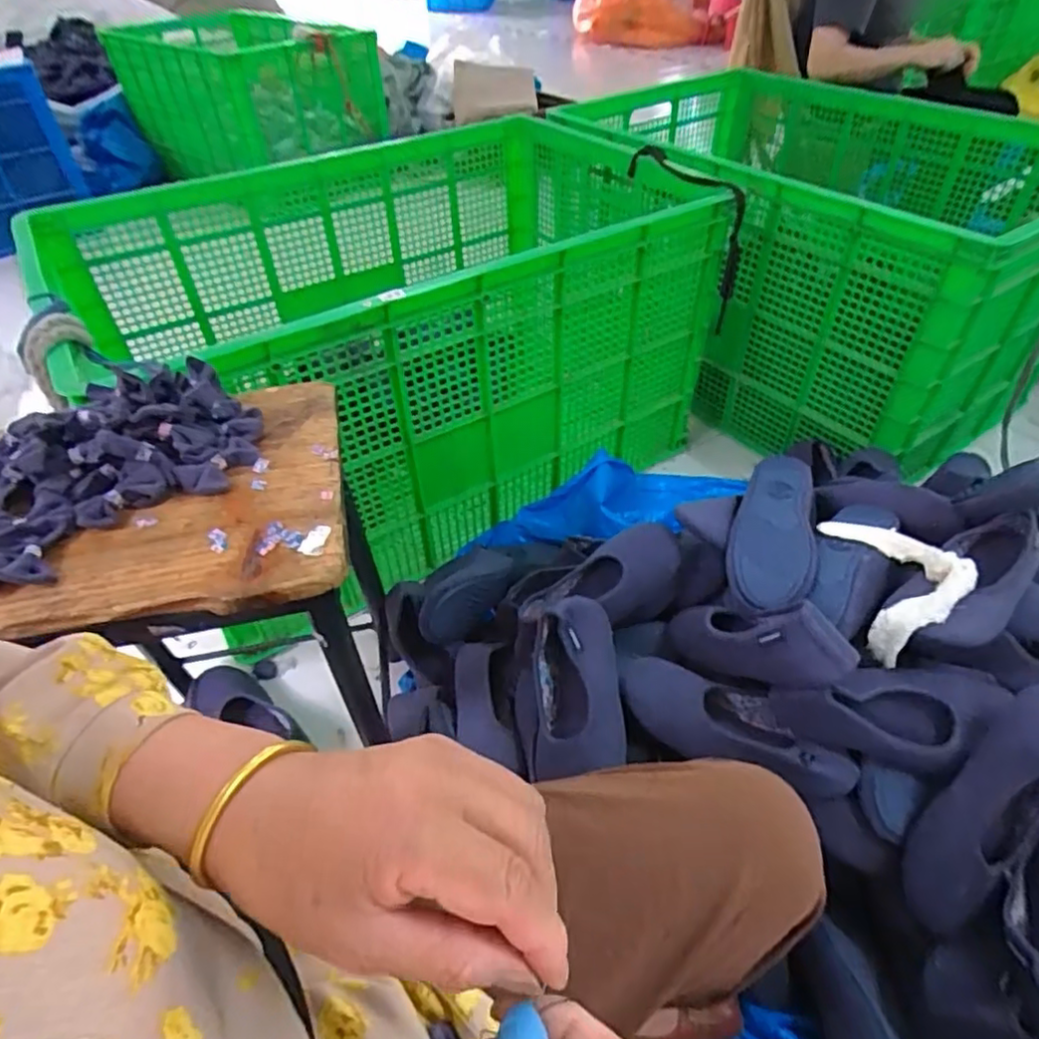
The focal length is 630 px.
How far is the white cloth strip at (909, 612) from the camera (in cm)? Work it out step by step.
Edge pixels: (833, 520), (895, 667)
Actual size across the line of sight ~ 18.5 cm
Size in the image = sqrt((895 - 833)**2 + (667 - 520)**2) = 160 px
Depth = focal length * actual size / size in the image = 630 * 18.5 / 160 = 72.8 cm
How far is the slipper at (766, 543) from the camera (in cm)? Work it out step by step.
Edge pixels: (772, 456), (771, 612)
Actual size across the line of sight ~ 20.0 cm
Size in the image = sqrt((772 - 771)**2 + (612 - 456)**2) = 156 px
Depth = focal length * actual size / size in the image = 630 * 20.0 / 156 = 80.8 cm
